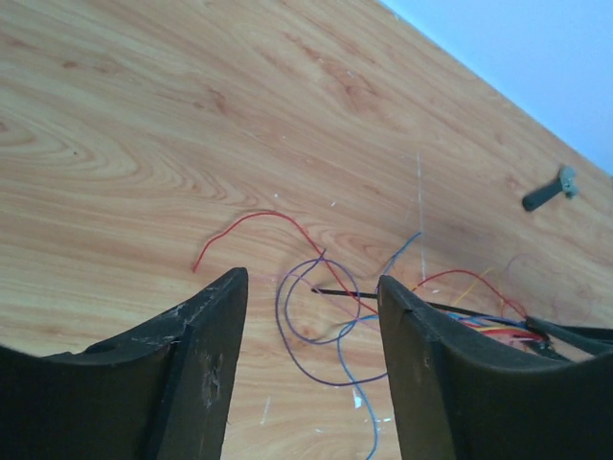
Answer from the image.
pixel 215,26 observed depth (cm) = 35
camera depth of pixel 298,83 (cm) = 39
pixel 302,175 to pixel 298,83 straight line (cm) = 10
